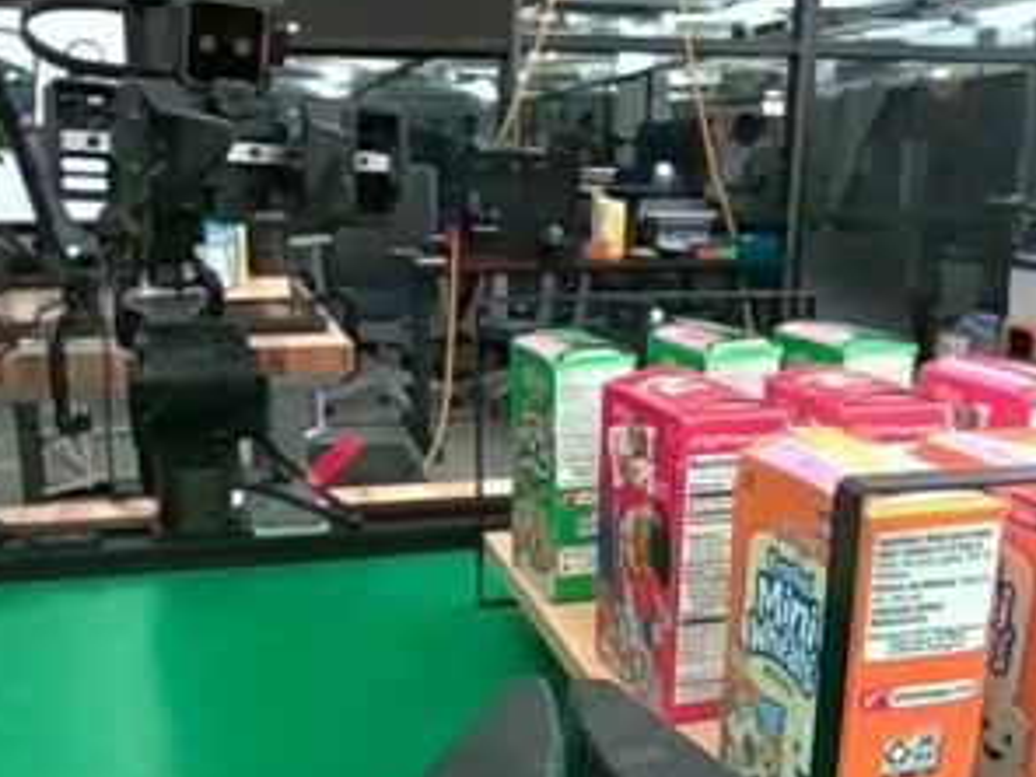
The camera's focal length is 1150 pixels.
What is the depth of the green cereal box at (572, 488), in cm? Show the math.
True span ≈ 12.9 cm
Edges: (572, 330), (572, 600)
Apparent span = 600 − 330 = 270 px
Depth = focal length × true span ÷ apparent span = 1150 × 12.9 ÷ 270 = 54.9 cm
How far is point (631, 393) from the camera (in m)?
0.440
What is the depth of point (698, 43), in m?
4.718
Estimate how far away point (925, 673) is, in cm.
29.5
